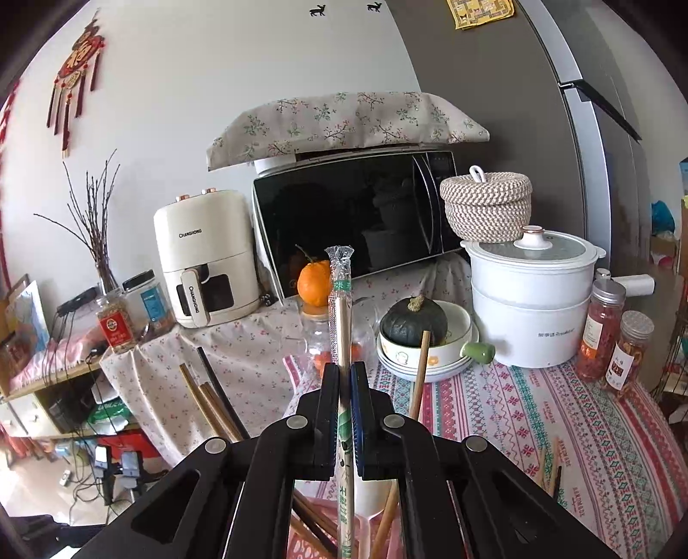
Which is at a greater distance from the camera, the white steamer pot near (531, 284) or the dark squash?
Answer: the dark squash
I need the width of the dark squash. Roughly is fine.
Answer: 10 centimetres
